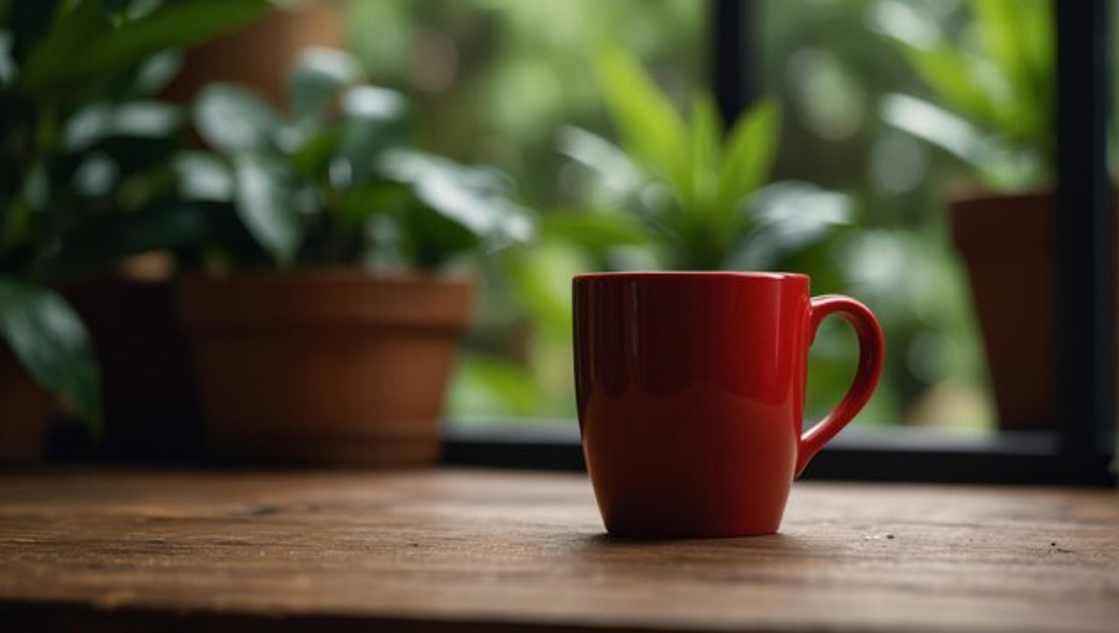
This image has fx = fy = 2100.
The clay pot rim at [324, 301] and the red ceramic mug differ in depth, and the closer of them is the red ceramic mug.
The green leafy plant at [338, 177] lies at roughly 111.8 centimetres from the camera.
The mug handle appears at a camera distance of 78.5 centimetres.
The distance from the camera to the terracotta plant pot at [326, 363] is 109.8 centimetres.
